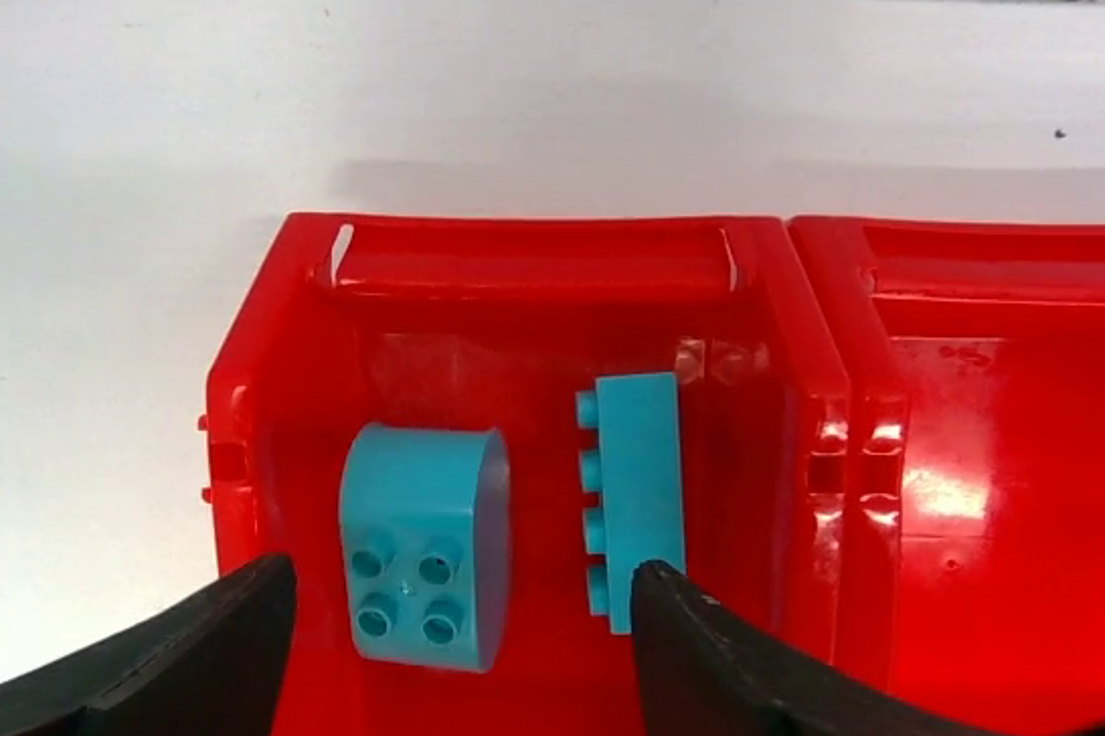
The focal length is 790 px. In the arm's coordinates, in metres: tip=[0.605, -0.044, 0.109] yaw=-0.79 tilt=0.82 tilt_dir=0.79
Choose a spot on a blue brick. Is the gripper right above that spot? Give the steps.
Blue brick: at (423, 492)
Going straight down, the gripper lands at: (462, 551)
Gap right in the image ≈ -0.009 m
Gap up in the image ≈ 0.013 m
Image right, in the arm's axes = (cos(yaw), sin(yaw)) = (cos(-0.79), sin(-0.79)) = (0.704, -0.710)
Image up, in the arm's axes = (-sin(yaw), cos(yaw)) = (0.710, 0.704)
Move = gap right · image right + gap up · image up = -0.009 · (0.704, -0.710) + 0.013 · (0.710, 0.704) = (0.003, 0.016) m
Target = tip + move = (0.605, -0.044) + (0.003, 0.016) = (0.608, -0.028) m
Distance to move = √(0.003² + 0.016²) = 0.016 m
Lined up (within 0.02 m)? 0.016 < 0.02, so yes
